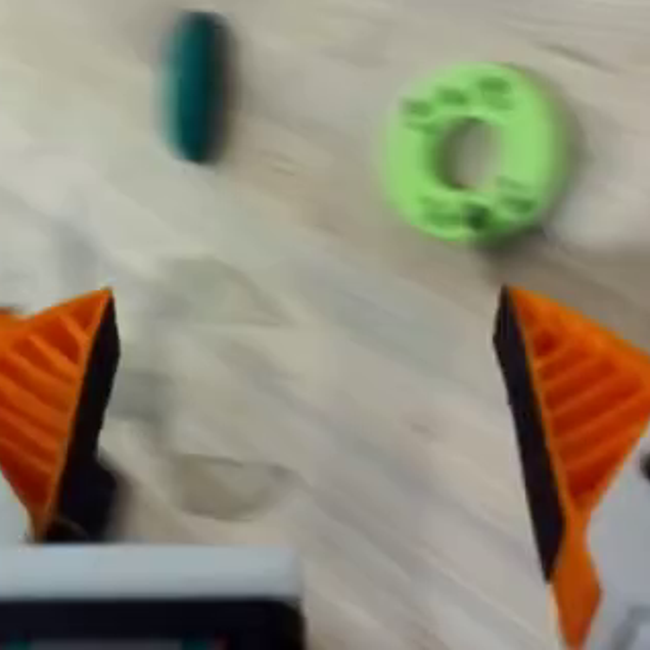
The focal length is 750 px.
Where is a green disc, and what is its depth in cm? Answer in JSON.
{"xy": [491, 95], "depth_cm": 35.6}
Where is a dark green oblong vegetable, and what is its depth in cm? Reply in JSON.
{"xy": [195, 48], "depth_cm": 44.1}
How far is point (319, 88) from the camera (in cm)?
42.8
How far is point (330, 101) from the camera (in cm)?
42.5
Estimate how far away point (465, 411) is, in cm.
40.7
